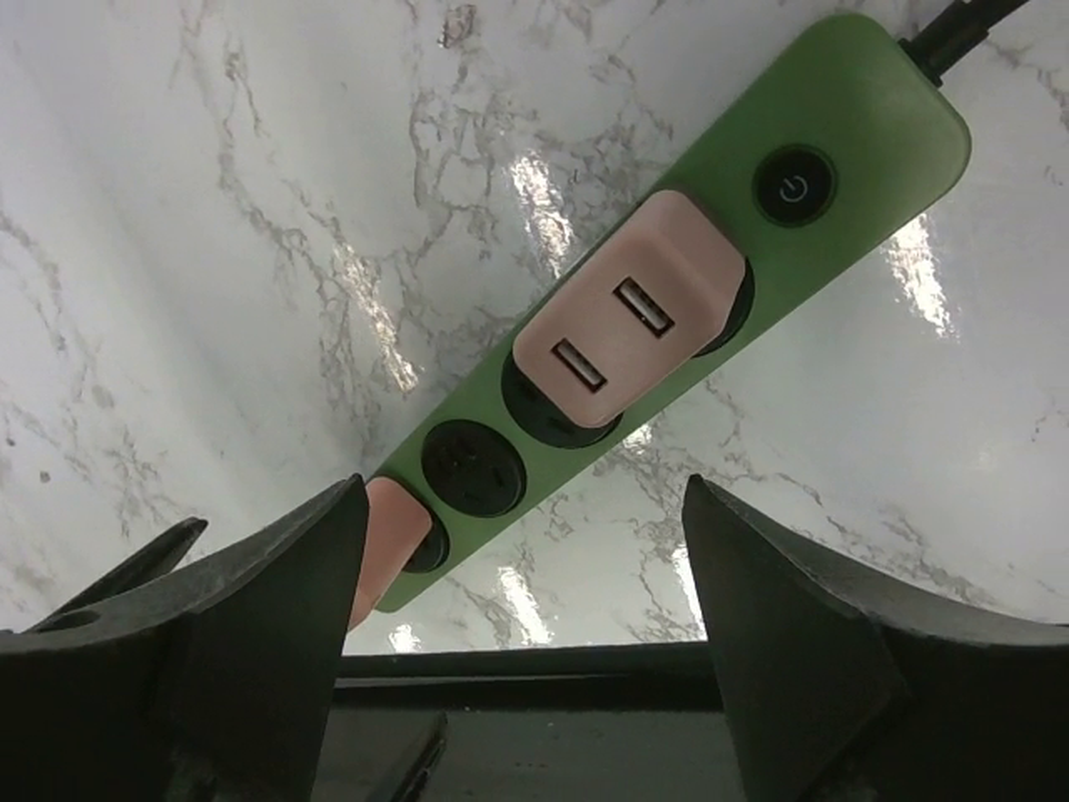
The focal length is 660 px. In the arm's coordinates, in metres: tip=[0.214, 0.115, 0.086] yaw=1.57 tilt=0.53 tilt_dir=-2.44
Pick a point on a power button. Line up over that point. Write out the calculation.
Power button: at (795, 176)
Spot straight below the gripper: (606, 365)
Gap right in the image ~ 0.047 m
Gap up in the image ~ 0.065 m
Image right, in the arm's axes = (cos(yaw), sin(yaw)) = (cos(1.57), sin(1.57)) = (0.001, 1.000)
Image up, in the arm's axes = (-sin(yaw), cos(yaw)) = (-1.000, 0.001)
Move = gap right * image right + gap up * image up = 0.047 * (0.001, 1.000) + 0.065 * (-1.000, 0.001) = (-0.065, 0.047) m
Target = tip + move = (0.214, 0.115) + (-0.065, 0.047) = (0.149, 0.162) m
Distance to move = sqrt((-0.065)**2 + 0.047**2) = 0.080 m
Lined up before moving (within 0.02 m)? 0.080 >= 0.02, so no
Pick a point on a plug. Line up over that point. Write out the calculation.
Plug: at (652, 299)
Spot straight below the gripper: (606, 365)
Gap right in the image ~ 0.026 m
Gap up in the image ~ 0.049 m
Image right, in the arm's axes = (cos(yaw), sin(yaw)) = (cos(1.57), sin(1.57)) = (0.001, 1.000)
Image up, in the arm's axes = (-sin(yaw), cos(yaw)) = (-1.000, 0.001)
Move = gap right * image right + gap up * image up = 0.026 * (0.001, 1.000) + 0.049 * (-1.000, 0.001) = (-0.049, 0.026) m
Target = tip + move = (0.214, 0.115) + (-0.049, 0.026) = (0.165, 0.141) m
Distance to move = sqrt((-0.049)**2 + 0.026**2) = 0.055 m
Lined up before moving (within 0.02 m)? 0.055 >= 0.02, so no
